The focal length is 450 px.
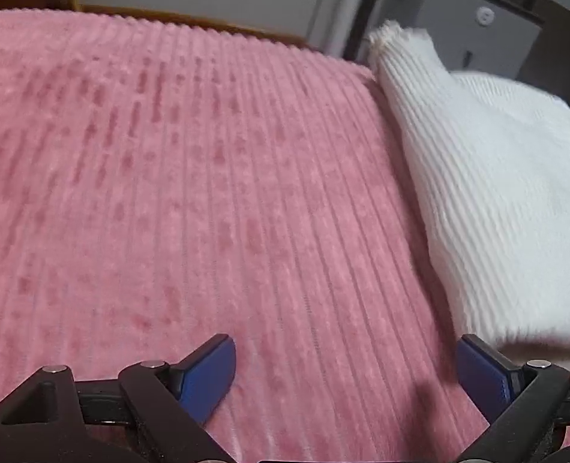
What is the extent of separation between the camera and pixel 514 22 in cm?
109.2

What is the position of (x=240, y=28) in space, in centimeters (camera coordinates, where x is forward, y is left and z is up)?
(155.6, 18.5, 75.8)

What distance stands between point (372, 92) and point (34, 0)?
151.9cm

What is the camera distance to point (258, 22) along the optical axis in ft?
5.07

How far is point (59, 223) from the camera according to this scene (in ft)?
0.60

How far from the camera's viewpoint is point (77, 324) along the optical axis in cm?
15.3

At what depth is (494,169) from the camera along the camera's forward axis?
0.672 feet

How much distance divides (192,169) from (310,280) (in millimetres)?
86

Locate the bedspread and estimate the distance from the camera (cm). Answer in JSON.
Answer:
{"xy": [132, 197], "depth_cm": 20.5}

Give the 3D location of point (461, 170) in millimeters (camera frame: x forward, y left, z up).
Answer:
(205, -86, 30)

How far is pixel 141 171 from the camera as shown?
218 mm

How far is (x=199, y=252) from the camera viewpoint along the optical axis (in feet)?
0.63

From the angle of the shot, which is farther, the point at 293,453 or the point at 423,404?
the point at 423,404

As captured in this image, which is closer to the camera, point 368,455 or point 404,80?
point 368,455

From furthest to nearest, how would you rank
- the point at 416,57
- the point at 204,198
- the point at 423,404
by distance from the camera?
the point at 416,57 > the point at 204,198 > the point at 423,404

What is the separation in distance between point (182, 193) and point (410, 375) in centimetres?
13.3

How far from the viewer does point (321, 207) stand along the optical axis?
0.23 m

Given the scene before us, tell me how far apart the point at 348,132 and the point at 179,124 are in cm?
10.8
